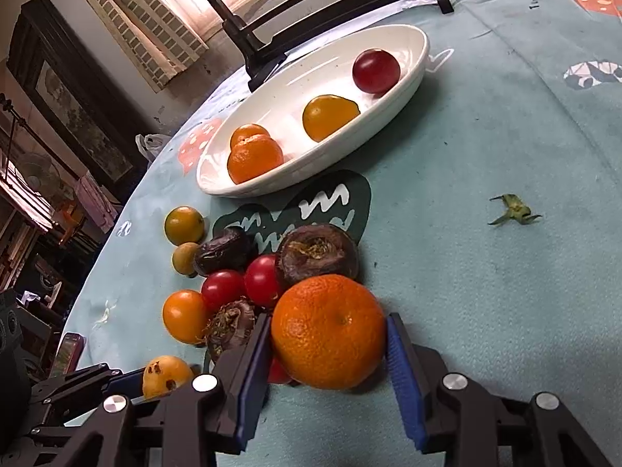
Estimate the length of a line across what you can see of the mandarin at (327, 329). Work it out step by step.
Actual span ≈ 4.4 cm
Edge pixels: (323, 389), (332, 273)
Apparent span = √((332 − 323)² + (389 − 273)²) = 116 px
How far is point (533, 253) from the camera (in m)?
0.12
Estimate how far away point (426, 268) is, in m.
0.14
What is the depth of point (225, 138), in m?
0.34
